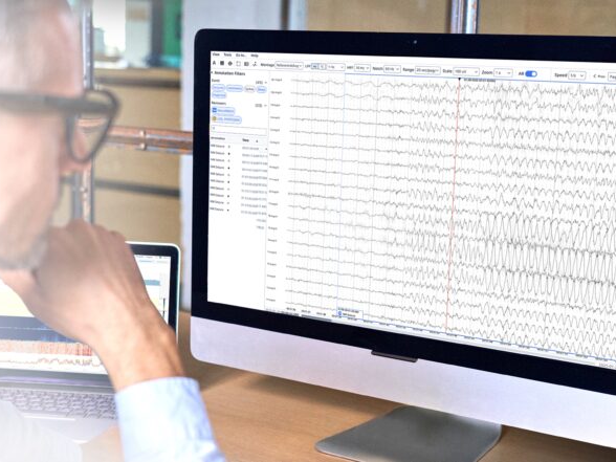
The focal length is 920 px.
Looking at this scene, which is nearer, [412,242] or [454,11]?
[412,242]

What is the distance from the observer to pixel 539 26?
1.64 meters

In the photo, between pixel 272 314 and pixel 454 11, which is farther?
pixel 454 11

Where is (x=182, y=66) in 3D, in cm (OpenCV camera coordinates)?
(-6, -8, 43)

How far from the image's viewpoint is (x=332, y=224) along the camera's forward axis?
83 centimetres

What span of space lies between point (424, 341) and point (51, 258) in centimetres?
52

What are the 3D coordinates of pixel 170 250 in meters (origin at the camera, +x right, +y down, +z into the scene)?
(-0.13, 0.02, 0.88)

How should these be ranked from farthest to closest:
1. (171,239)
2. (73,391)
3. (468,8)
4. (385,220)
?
1. (468,8)
2. (385,220)
3. (171,239)
4. (73,391)

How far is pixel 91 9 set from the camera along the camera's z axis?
33cm

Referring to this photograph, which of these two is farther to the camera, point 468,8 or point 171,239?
point 468,8

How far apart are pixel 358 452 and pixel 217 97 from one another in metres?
0.36

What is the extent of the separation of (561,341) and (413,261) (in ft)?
0.46

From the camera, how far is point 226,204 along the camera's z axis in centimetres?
89

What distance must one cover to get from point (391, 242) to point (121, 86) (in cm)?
49

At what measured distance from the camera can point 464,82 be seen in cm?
76

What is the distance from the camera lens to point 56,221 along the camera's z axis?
0.99ft

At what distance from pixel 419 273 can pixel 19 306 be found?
44 centimetres

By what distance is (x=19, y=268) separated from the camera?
30cm

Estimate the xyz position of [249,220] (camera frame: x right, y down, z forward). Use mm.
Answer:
(-55, -10, 876)

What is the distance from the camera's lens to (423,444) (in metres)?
0.84

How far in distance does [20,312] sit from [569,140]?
0.47 m

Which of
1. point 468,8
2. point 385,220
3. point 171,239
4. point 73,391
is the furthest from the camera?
point 468,8

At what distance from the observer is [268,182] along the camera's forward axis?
86 cm
